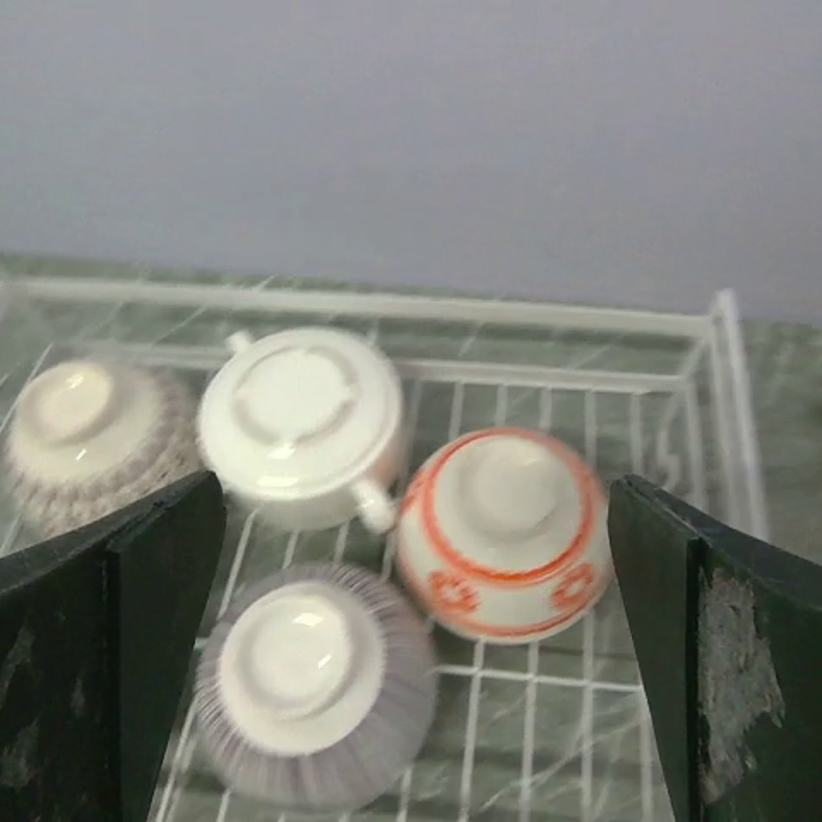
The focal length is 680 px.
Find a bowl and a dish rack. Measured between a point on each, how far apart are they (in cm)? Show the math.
Bowl: at (300, 415), depth ≈ 34.0 cm
Dish rack: at (540, 735), depth ≈ 34.5 cm
Gap across the image ≈ 20.5 cm
Depth gap = 34.5 − 34.0 = 0.5 cm
Straight-line distance = √(gap across the image² + depth gap²) = √(20.5² + 0.5²) = 20.5 cm
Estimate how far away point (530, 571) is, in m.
0.303
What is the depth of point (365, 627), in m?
0.288
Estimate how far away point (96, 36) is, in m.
0.383
